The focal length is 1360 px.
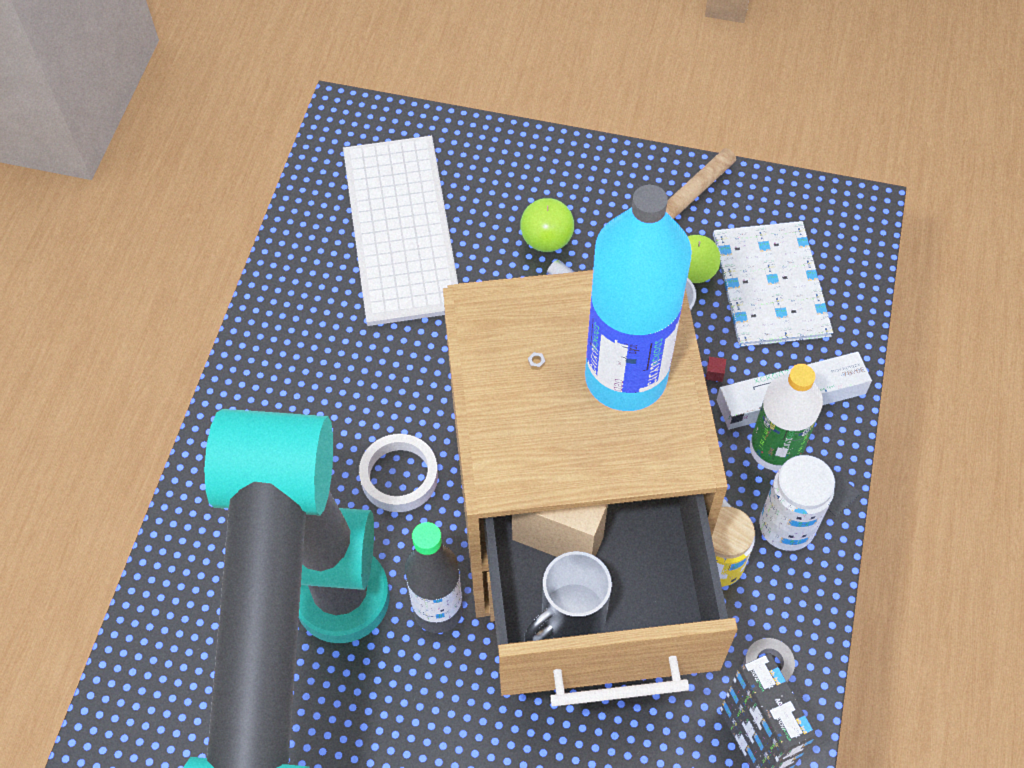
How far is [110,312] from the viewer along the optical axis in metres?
2.87

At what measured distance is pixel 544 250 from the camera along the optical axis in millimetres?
1873

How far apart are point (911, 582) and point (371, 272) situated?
4.231 feet

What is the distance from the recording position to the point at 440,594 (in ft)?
5.00

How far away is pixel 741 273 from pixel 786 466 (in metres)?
0.38

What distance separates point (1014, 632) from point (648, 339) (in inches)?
60.56

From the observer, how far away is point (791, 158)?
3.06m

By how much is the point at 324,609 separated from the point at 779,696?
0.53 m

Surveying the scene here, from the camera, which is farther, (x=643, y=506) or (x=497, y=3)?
(x=497, y=3)

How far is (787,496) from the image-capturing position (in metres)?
1.57

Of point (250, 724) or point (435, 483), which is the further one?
point (435, 483)

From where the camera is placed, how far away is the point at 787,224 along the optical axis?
190.8cm

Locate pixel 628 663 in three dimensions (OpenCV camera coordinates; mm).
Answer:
(118, 284, 1385)

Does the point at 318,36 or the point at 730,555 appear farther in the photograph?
the point at 318,36

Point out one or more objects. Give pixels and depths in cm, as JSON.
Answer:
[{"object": "book", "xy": [772, 284], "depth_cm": 186.0}]

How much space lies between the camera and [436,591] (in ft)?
4.96

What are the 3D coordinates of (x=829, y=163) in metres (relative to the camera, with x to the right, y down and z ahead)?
(0.710, -0.493, 3.048)

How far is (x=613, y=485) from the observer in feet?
4.56
